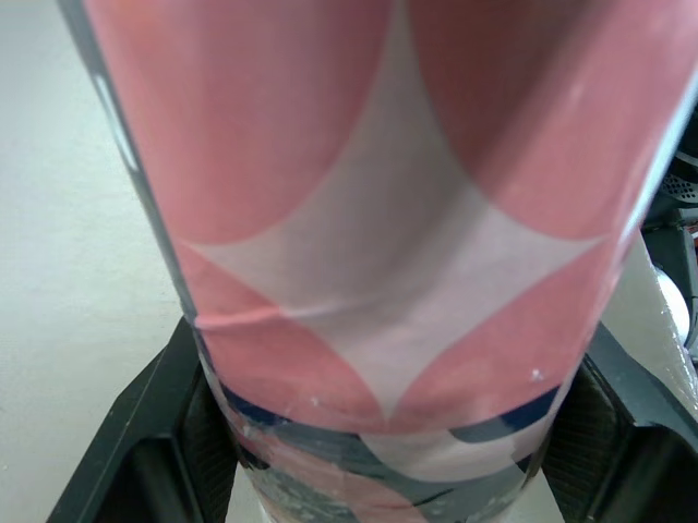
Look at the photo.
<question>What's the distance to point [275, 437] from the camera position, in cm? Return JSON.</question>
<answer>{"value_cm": 5.8}</answer>
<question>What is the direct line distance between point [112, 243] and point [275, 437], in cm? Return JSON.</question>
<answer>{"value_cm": 8.7}</answer>
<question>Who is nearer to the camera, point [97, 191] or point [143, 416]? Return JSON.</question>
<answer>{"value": "point [143, 416]"}</answer>
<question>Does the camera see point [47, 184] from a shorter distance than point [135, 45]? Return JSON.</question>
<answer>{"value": false}</answer>
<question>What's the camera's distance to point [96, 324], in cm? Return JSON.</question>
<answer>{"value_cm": 11.0}</answer>
